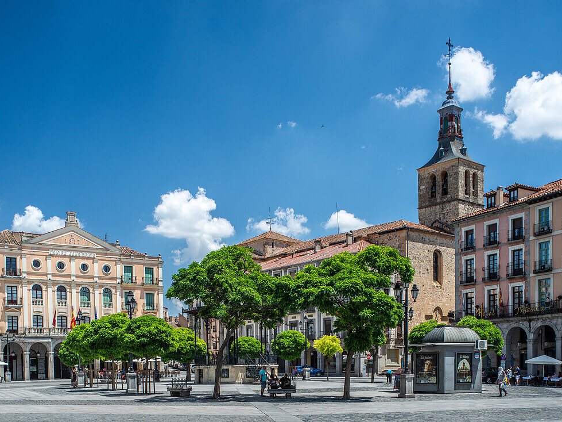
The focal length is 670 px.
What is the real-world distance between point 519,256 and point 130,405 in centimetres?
3349

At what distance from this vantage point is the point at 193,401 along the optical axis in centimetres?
2865

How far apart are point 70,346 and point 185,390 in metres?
20.0

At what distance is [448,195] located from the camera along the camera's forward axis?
233 feet

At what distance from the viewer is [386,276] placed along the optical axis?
93.8ft

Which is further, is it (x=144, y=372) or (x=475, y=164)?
(x=475, y=164)

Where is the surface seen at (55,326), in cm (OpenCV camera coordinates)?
(-2333, 1199, 6879)

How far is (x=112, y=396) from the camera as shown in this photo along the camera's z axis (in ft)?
108

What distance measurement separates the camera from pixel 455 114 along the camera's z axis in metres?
74.9

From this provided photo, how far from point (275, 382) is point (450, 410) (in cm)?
924

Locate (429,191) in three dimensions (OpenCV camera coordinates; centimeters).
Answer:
(1642, -219, 7365)

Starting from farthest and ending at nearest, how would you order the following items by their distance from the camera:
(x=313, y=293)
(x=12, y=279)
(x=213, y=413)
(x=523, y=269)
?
(x=12, y=279), (x=523, y=269), (x=313, y=293), (x=213, y=413)

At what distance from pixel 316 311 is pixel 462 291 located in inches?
673

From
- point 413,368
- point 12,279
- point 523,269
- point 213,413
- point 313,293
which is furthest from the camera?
point 12,279

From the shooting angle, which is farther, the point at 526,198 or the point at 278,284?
the point at 526,198

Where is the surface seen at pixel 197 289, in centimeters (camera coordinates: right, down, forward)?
(-348, 326, 2764)

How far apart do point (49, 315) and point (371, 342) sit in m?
49.7

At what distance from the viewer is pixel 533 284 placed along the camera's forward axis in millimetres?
48041

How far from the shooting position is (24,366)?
2567 inches

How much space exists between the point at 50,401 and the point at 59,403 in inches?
70.7

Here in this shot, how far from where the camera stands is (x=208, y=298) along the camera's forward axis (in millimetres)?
28723

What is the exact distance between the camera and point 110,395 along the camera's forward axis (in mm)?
33548

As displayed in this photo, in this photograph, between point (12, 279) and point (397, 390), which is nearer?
point (397, 390)
